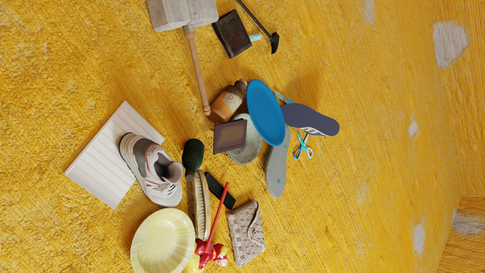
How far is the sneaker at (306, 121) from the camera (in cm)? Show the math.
Edge pixels: (281, 108), (339, 131)
Actual size across the view ≈ 22.9 cm
Size in pixels = √((339 − 281)² + (131 − 108)²) = 62 px
Focal length ≈ 350 px
Depth = focal length × actual size ÷ size in pixels = 350 × 22.9 ÷ 62 = 129.3 cm
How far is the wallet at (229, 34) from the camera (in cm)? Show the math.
Edge pixels: (222, 15), (241, 52)
Actual size across the view ≈ 12.4 cm
Size in pixels = √((241 − 222)² + (52 − 15)²) = 42 px
Depth = focal length × actual size ÷ size in pixels = 350 × 12.4 ÷ 42 = 103.3 cm
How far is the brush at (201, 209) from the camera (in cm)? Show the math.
Edge pixels: (198, 169), (202, 240)
Actual size across the view ≈ 19.2 cm
Size in pixels = √((202 − 198)² + (240 − 169)²) = 71 px
Depth = focal length × actual size ÷ size in pixels = 350 × 19.2 ÷ 71 = 94.6 cm
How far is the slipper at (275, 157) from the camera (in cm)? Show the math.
Edge pixels: (285, 125), (278, 197)
Actual size across the view ≈ 24.6 cm
Size in pixels = √((285 − 278)² + (197 − 125)²) = 72 px
Depth = focal length × actual size ÷ size in pixels = 350 × 24.6 ÷ 72 = 119.6 cm
